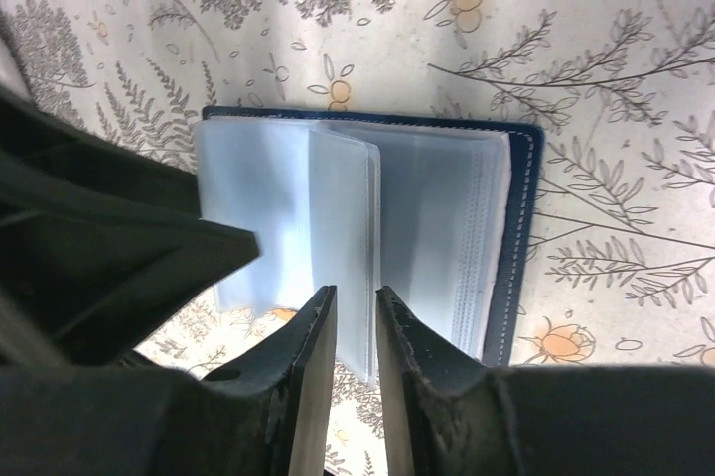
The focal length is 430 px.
### Can you tell me the distance from the gripper's fingers to the floral cloth at x=636, y=76 (cm)? Number only.
11.2

